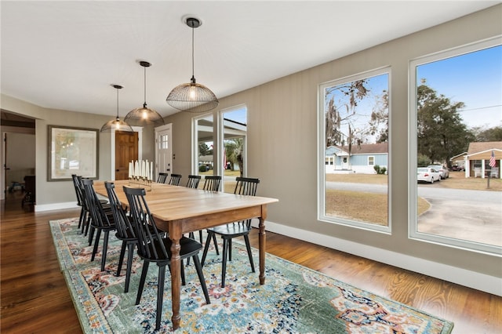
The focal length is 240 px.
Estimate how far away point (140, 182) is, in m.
3.624
